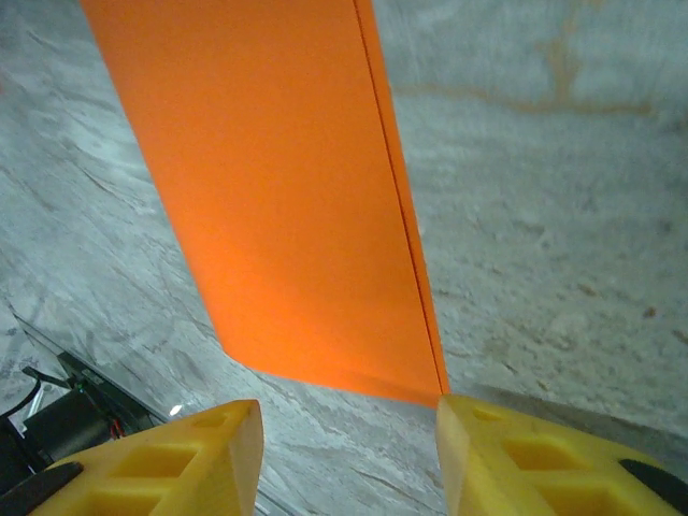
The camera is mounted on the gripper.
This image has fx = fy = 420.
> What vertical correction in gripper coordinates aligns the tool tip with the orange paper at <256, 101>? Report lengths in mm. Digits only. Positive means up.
63
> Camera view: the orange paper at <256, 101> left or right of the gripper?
left
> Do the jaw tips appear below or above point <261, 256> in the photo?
below
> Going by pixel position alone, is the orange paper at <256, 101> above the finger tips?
yes
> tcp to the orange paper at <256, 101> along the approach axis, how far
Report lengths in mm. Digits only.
37
